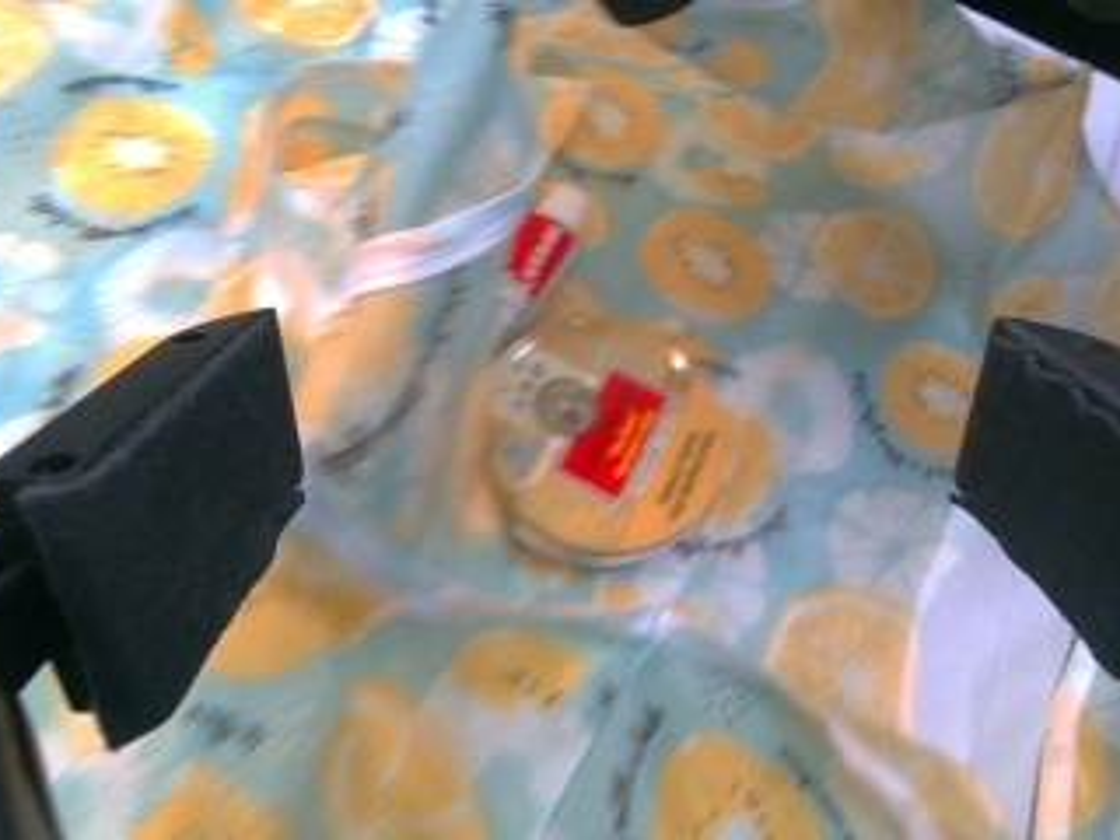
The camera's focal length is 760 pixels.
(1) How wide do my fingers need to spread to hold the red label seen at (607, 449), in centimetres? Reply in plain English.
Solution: That'd be about 1.6 cm.
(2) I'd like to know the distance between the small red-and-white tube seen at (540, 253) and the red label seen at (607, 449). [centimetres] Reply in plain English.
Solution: Estimated: 7.0 cm.
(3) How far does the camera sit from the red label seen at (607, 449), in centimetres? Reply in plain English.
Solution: 20.6 cm.
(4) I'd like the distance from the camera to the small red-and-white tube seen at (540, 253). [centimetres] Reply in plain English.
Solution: Roughly 23.7 cm.
